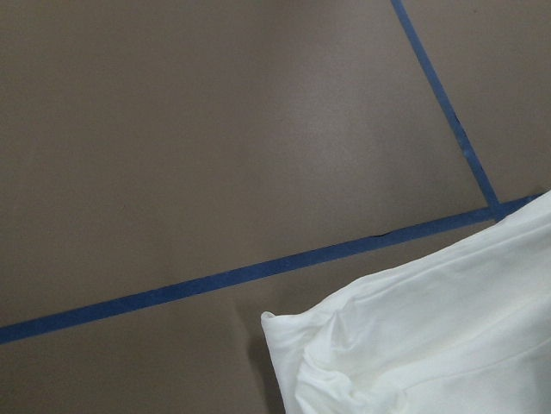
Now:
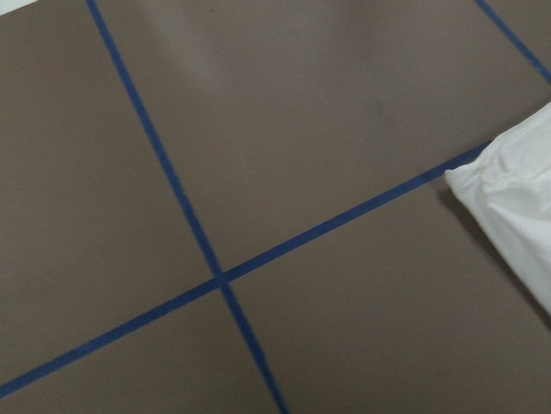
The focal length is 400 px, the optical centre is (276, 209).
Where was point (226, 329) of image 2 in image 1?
out of view
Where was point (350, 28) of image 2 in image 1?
[235, 41]
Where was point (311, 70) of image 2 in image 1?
[162, 81]
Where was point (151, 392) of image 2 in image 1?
out of view
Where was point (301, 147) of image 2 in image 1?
[106, 185]
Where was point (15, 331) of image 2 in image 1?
out of view
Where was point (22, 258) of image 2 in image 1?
out of view
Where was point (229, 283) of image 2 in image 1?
out of view
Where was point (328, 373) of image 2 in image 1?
out of view
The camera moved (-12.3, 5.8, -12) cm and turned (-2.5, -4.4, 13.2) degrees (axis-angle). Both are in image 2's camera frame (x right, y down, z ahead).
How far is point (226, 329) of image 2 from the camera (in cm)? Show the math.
In image 1: out of view, so can't triangulate
Estimated depth ≈ 35.4 cm
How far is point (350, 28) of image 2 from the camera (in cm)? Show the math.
In image 1: (235, 41)
Lens distortion: small
Without the rotation = (235, 41) rotated by (2.5, 4.4, -13.2) degrees = (226, 32)
Parallax in x = 226 − 350 = -124 px
Pixels from centre = 226 − 276 = -50 px
Depth = (focal length × move right − pixels from centre × move ahead) / parallax = (400 × (-12.3) − (-50) × (-12)) / (-124) = (-4920 − 600) / (-124) = -5520 / (-124) = 44.5 cm
